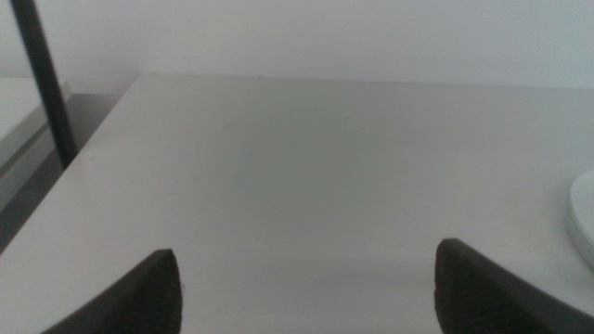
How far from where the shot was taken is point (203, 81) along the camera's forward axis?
61.5 centimetres

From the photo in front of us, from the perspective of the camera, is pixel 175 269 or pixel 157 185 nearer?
pixel 175 269

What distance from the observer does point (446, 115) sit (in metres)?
0.56

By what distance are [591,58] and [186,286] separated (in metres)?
0.65

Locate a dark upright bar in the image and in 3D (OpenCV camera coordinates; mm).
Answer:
(45, 84), at (-234, -77, 395)

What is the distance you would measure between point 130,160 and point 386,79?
383mm

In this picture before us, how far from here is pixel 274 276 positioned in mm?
312

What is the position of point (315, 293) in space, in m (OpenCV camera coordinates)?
(0.013, 0.090, 0.300)

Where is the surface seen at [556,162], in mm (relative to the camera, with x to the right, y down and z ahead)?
(293, -5, 476)

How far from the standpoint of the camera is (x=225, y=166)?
0.42 m

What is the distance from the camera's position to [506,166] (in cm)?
46.0

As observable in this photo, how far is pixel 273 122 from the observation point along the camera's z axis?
0.51m

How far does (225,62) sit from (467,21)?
34.6 cm

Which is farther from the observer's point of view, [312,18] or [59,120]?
[312,18]

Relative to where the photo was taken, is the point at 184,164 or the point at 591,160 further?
the point at 591,160

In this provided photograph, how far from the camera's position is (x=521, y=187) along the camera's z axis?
426 millimetres

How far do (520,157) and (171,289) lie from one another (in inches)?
18.57

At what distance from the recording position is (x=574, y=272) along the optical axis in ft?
1.07
